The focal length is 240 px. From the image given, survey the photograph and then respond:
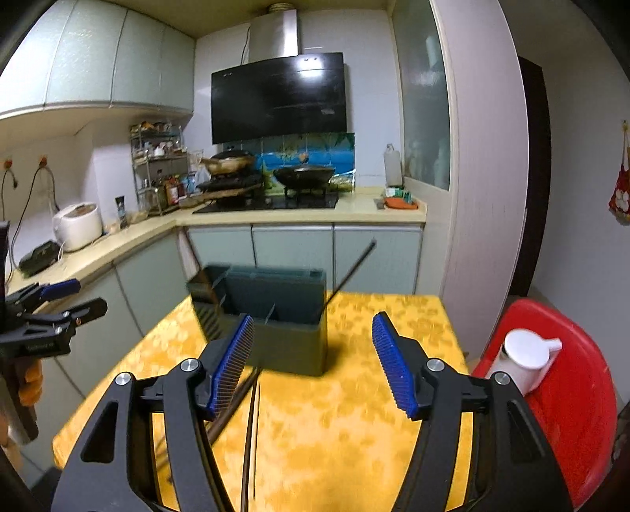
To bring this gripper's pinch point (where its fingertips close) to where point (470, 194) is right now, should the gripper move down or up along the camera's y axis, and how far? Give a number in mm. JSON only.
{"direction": "up", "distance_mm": 234}

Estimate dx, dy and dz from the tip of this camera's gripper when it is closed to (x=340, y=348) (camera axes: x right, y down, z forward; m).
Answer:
(0.050, 0.129, 0.297)

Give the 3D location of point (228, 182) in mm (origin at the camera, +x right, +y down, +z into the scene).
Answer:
(-429, -391, 1146)

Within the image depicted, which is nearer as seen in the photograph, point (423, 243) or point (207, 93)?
point (423, 243)

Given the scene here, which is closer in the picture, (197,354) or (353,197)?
(197,354)

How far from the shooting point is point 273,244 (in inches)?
42.58

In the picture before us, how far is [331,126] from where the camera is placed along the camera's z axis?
1.220 metres

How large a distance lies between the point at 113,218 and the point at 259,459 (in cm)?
139.8

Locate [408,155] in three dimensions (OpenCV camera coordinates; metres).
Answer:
(0.546, -0.593, 1.228)

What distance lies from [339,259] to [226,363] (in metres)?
0.995

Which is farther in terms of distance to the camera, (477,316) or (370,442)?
(477,316)

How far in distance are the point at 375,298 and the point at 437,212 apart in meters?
0.449

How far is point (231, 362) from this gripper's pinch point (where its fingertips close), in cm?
5.6

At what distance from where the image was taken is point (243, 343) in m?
0.101

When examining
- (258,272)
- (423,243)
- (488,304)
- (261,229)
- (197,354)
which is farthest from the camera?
(261,229)

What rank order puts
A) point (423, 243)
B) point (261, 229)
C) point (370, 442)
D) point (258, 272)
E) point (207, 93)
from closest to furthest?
point (370, 442)
point (258, 272)
point (423, 243)
point (261, 229)
point (207, 93)

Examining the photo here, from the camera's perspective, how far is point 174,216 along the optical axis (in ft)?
3.804

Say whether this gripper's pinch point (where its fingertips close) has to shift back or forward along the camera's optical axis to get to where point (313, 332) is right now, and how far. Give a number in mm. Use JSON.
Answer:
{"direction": "forward", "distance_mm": 189}

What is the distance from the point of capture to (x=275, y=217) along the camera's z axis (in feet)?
3.381

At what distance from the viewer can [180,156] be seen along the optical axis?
1381 millimetres

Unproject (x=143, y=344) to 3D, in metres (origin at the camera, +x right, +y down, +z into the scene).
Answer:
(-0.375, 0.191, 0.417)

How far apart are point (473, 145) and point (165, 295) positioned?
1426 millimetres

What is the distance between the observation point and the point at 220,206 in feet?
4.025

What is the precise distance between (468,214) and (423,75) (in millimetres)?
644

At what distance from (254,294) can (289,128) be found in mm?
1201

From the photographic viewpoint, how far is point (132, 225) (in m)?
1.080

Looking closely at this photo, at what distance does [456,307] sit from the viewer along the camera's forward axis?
0.766 meters
